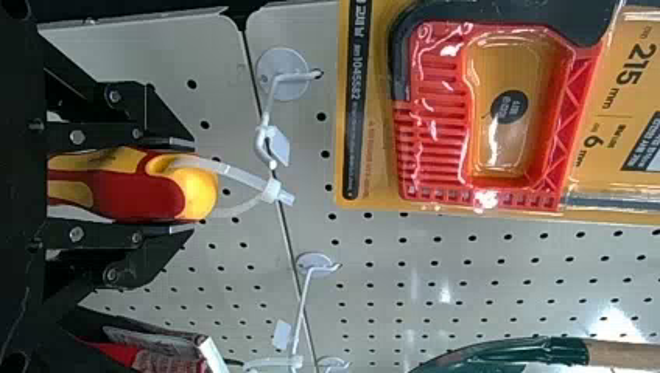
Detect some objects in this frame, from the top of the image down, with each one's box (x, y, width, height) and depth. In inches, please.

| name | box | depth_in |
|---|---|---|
| red packaged hand saw | [389, 0, 231, 211] | 5.4 |
| white pegboard hook | [254, 48, 70, 123] | 8.3 |
| white pegboard hook | [243, 253, 98, 120] | 12.2 |

